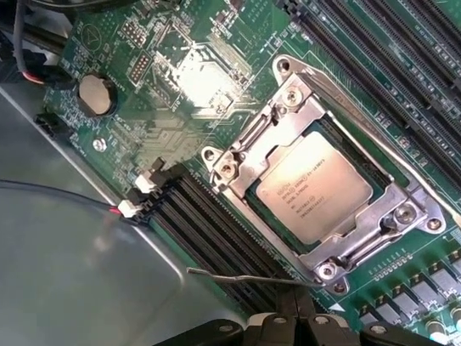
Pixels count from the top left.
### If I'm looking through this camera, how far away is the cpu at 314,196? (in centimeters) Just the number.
15.2

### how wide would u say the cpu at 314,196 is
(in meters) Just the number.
0.043

